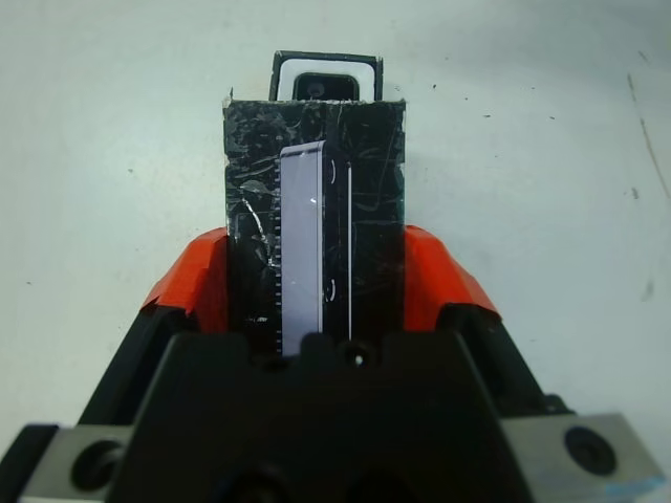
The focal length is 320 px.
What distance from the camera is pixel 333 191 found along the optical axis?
10.3 centimetres

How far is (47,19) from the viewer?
17.7 centimetres

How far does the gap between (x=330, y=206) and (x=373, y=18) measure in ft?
0.537

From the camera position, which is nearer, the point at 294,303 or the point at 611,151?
the point at 294,303

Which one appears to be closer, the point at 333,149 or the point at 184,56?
the point at 333,149

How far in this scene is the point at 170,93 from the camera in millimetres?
176

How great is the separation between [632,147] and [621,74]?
0.047 m

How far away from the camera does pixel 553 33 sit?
190 millimetres

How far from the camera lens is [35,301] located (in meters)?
0.154

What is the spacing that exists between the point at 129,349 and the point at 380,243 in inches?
3.04

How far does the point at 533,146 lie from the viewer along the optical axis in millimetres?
179

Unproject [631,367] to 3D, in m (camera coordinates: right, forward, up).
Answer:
(0.164, 0.159, -0.054)

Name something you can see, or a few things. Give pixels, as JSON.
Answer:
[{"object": "lid", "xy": [311, 215]}]

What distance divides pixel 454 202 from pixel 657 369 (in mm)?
138

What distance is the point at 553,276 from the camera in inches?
6.54

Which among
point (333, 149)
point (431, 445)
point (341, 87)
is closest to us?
point (431, 445)

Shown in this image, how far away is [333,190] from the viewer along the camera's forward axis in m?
0.103

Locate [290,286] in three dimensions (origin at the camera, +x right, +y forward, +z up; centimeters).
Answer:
(-0.8, 10.5, -0.8)
